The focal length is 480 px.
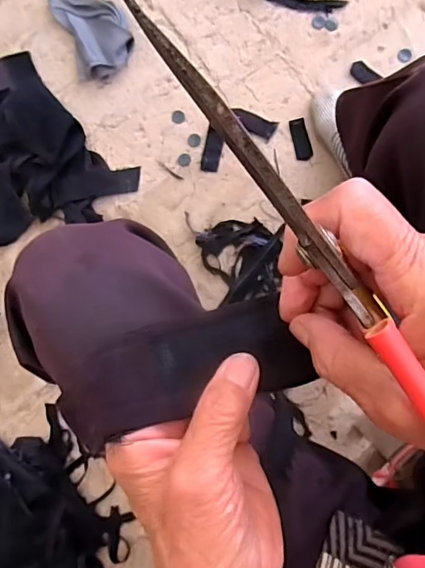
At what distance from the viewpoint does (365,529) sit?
0.327m

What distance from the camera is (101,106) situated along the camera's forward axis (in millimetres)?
803

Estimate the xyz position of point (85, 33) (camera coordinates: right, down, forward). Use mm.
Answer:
(-214, -420, 795)

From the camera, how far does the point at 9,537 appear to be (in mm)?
713

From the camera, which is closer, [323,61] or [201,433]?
[201,433]

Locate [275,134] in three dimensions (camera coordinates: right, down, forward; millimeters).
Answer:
(102, -241, 765)

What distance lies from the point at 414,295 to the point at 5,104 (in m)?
0.816

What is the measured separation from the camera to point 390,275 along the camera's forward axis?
0.158 meters

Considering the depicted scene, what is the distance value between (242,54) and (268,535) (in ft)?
2.426

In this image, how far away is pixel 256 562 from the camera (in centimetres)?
20.5

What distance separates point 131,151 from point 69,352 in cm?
55.7

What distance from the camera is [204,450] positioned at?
196 mm

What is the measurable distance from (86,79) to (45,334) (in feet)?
2.096

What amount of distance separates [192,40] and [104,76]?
0.517 ft

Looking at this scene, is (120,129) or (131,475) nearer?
(131,475)

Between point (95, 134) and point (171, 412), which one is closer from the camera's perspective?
point (171, 412)

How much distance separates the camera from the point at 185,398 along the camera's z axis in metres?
0.221

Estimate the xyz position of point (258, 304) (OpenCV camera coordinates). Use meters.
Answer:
(0.022, 0.010, 0.222)

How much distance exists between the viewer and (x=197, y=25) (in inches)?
30.90

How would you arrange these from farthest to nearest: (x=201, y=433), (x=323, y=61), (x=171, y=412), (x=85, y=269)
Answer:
(x=323, y=61), (x=85, y=269), (x=171, y=412), (x=201, y=433)

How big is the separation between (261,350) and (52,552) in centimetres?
64.0

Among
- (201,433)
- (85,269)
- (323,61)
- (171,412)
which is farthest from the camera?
(323,61)

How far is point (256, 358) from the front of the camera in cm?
22.1
